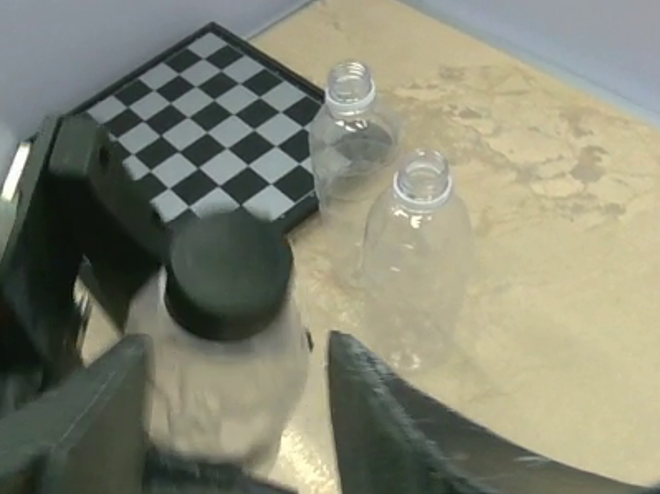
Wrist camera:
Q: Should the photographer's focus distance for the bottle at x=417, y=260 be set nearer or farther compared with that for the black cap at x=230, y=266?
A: Farther.
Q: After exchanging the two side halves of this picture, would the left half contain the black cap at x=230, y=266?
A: No.
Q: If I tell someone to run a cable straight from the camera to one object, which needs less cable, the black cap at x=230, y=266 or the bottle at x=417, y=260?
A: The black cap.
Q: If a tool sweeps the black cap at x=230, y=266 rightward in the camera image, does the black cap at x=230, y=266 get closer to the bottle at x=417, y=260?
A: Yes.
